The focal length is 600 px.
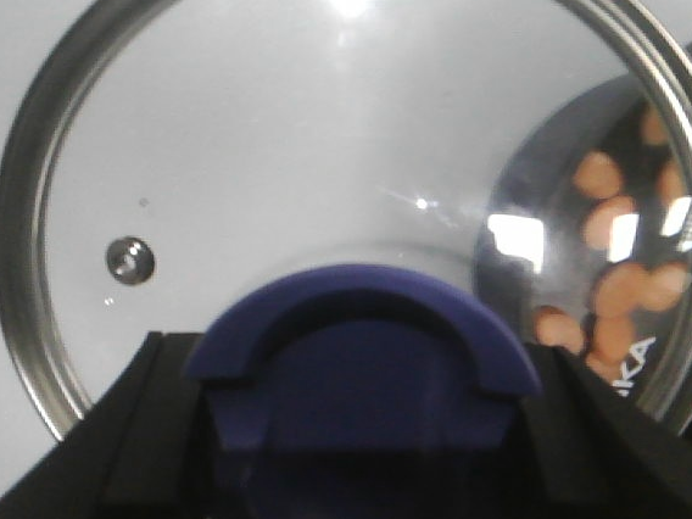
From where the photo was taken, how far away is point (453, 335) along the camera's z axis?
0.091m

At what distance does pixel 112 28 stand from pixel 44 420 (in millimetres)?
103

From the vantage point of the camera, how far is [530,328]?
0.249 meters

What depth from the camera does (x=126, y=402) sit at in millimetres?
88

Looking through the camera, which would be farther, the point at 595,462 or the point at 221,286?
the point at 221,286

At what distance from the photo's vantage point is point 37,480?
73 millimetres

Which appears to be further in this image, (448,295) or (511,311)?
(511,311)

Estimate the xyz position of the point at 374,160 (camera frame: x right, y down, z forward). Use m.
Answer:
(0.012, -0.043, 0.258)

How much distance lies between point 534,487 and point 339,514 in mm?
31

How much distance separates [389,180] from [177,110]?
9.4 cm

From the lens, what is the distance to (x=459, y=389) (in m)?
0.094

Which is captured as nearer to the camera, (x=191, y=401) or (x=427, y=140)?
(x=191, y=401)

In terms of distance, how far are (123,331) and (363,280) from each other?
7.92 inches

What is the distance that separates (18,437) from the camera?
0.875 ft

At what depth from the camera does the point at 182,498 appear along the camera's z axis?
0.261 ft

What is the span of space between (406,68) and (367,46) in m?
0.019

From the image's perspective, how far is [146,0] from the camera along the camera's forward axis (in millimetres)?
152

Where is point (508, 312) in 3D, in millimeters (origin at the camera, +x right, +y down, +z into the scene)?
(68, 22, 249)

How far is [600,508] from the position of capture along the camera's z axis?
7.9 cm

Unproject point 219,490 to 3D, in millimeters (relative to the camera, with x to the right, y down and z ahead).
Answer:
(-20, 37, 97)

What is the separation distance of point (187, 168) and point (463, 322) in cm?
19.2
